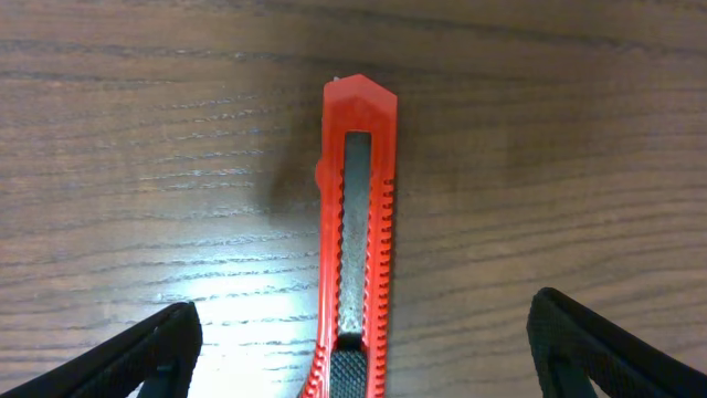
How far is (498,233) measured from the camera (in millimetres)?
132

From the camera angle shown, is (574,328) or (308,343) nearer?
(574,328)

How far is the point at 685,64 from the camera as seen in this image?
0.120 m

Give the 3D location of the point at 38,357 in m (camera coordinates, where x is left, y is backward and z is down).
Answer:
(0.126, -0.144, 0.065)

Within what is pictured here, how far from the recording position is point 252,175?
5.06 inches

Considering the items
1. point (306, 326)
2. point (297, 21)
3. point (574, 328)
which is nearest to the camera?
point (574, 328)

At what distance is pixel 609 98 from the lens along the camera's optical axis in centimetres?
12.2

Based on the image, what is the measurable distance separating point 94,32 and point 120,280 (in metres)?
0.089

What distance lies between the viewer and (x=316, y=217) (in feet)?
0.431

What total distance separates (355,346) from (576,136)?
0.108 meters

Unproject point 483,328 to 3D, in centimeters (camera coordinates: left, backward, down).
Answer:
(-5.2, -13.9, 5.1)

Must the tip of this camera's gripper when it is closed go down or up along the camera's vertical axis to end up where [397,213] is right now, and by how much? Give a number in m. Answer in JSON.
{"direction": "up", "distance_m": 0.029}

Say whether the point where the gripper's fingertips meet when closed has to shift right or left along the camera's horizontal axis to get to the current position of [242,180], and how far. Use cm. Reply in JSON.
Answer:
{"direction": "left", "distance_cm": 3.9}

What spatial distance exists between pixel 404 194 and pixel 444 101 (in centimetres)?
3.5

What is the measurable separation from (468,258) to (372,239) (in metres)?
0.039

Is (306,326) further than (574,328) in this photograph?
Yes

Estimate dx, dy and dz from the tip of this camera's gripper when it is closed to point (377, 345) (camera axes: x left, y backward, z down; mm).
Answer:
(-10, -35, 19)

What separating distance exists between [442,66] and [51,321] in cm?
17.7

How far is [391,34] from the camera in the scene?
0.119 m

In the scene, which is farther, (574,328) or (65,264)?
(65,264)

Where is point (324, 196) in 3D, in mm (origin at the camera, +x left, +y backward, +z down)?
(9, -124, 0)

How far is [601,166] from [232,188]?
0.132 m

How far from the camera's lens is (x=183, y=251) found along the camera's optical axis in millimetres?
134

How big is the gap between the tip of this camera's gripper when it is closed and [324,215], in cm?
4.2

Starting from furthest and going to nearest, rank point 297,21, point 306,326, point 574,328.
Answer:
point 306,326
point 297,21
point 574,328

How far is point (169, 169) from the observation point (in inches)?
5.06

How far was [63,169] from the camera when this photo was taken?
12.9 cm
